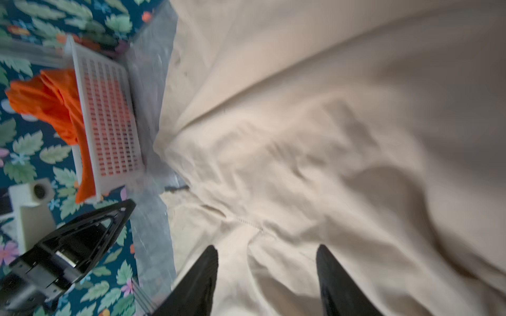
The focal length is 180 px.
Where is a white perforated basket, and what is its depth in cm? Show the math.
Location: (101, 75)
Edge pixels: (94, 52), (116, 187)
Span in the image = sqrt((116 - 94)^2 + (187 - 52)^2) = 137 px
Actual span ≈ 30.1 cm
Distance from the camera = focal length * actual span / span in the image = 180 * 30.1 / 137 = 39.5 cm
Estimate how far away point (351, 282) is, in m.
0.062
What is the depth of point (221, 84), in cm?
25.0
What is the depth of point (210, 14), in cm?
25.2
